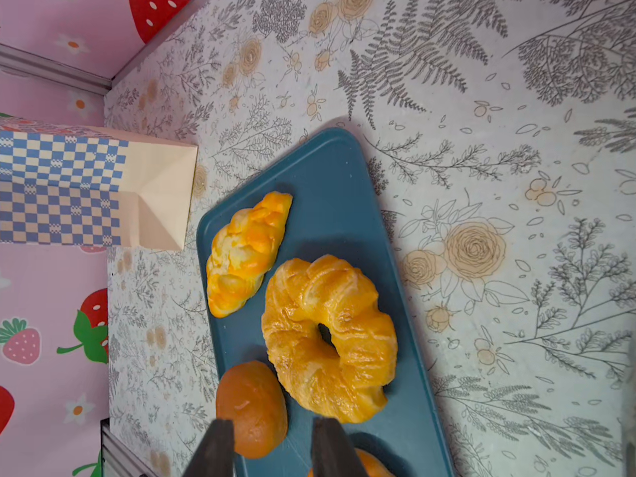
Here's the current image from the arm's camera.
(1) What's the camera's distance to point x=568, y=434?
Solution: 23.3 cm.
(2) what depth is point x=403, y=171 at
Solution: 30.2 cm.
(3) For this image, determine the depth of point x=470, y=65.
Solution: 27.5 cm.
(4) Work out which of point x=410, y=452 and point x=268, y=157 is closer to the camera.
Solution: Point x=410, y=452.
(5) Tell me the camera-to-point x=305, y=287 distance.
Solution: 30.1 cm.
